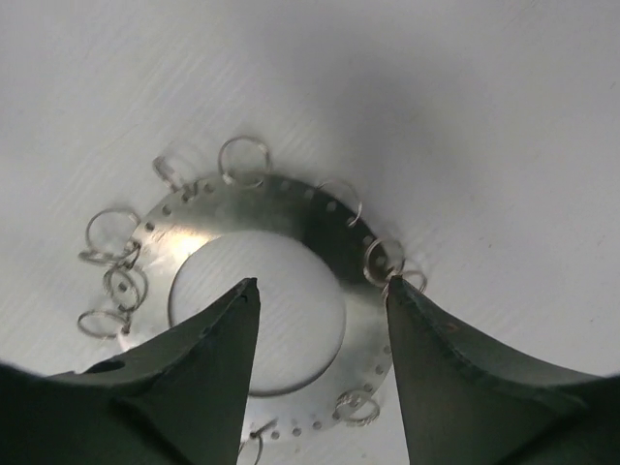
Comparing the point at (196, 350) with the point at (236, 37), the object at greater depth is the point at (236, 37).
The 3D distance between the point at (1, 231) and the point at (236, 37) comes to 5.7 inches.
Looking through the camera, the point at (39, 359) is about 8.6 inches away.
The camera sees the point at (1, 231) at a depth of 8.1 inches.
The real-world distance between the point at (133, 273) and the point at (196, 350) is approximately 5.4 inches.
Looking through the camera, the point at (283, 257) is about 7.9 inches away.
